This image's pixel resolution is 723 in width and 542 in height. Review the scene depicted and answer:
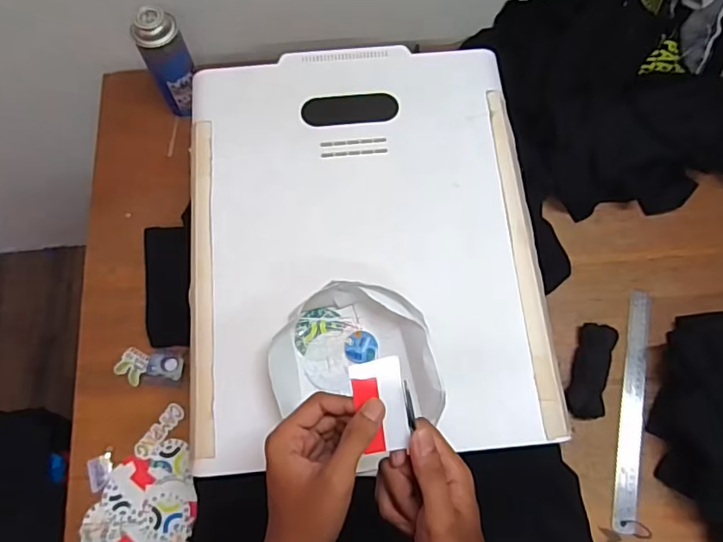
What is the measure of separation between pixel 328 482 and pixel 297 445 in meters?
0.045

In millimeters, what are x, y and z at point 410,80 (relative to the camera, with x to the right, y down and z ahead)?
(63, -247, 693)

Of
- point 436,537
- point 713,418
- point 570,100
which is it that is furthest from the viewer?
point 570,100

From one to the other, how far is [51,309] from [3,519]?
870mm

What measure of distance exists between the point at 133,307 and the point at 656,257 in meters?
0.771

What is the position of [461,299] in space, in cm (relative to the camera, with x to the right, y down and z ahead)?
(11.0, 3.1, 58.9)

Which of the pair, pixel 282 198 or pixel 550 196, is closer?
pixel 282 198

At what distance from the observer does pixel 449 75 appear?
0.691 m

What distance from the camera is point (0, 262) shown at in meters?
1.630

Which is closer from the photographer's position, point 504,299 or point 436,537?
point 436,537

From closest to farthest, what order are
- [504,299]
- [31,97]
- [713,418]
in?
[504,299] → [713,418] → [31,97]

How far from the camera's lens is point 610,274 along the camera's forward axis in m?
0.791

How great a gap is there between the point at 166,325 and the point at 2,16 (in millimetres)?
1314

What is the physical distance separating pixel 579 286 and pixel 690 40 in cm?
40.6

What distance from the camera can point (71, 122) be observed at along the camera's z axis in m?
1.717

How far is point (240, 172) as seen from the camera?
65.1 centimetres

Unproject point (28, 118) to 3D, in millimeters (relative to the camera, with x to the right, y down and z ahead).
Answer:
(-1022, -468, 1643)

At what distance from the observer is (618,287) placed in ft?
2.575

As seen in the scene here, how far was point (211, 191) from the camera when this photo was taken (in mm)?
644

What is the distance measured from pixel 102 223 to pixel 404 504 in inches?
24.71

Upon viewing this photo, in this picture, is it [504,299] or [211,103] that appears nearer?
[504,299]

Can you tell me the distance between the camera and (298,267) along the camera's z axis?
611 millimetres

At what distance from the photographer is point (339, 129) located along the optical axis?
0.677 m
